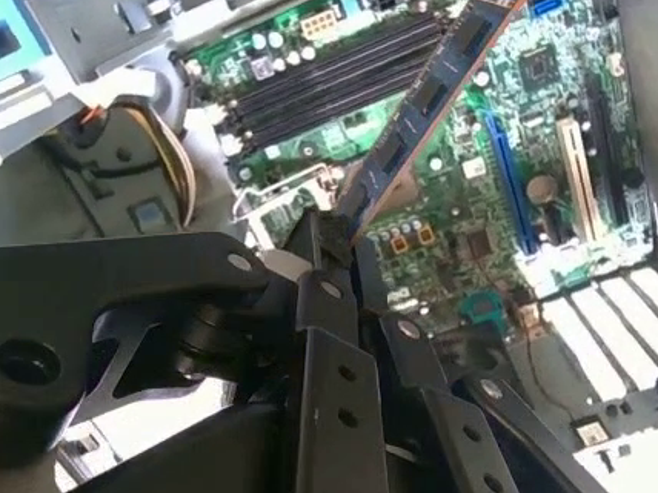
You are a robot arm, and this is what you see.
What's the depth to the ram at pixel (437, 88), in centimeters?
about 15.5cm

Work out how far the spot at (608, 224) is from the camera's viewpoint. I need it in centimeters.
about 41.2cm

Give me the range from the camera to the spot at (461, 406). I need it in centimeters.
about 9.6cm

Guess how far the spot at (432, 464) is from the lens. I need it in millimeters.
about 85mm

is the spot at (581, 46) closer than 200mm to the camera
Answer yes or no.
no

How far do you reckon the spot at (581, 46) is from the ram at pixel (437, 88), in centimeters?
about 25.6cm

